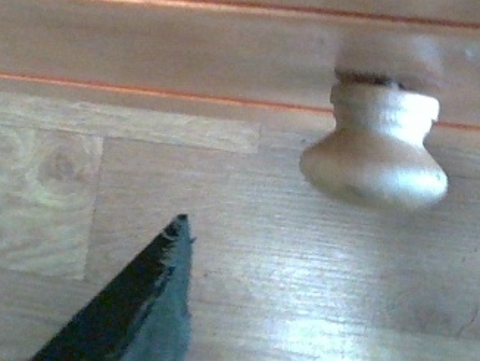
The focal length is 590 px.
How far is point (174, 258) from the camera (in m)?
0.087
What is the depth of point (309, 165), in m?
0.097
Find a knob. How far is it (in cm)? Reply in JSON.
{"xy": [371, 161], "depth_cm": 9.0}
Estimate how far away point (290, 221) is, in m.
0.422
